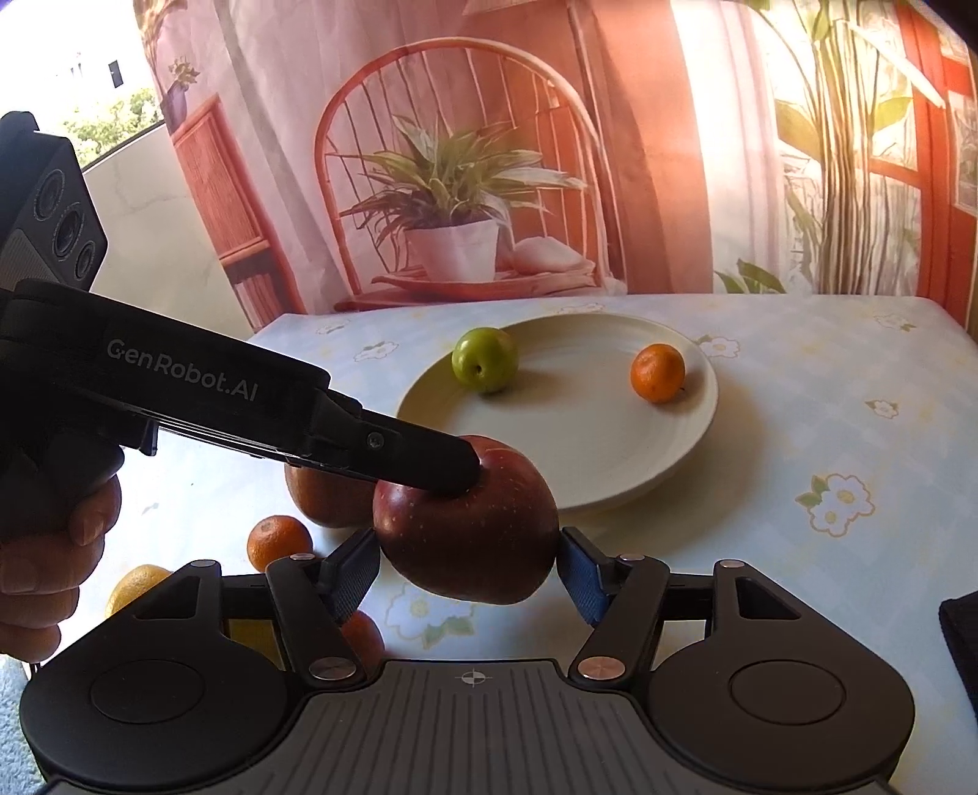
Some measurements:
(1) To grasp the green apple, what opening width is needed?
Solution: 4.4 centimetres
(2) Estimate how far from the lens the small orange seen at [657, 368] is.
Solution: 24.5 centimetres
(3) The pale plate and the green apple: which of them is farther from the lens?
Solution: the green apple
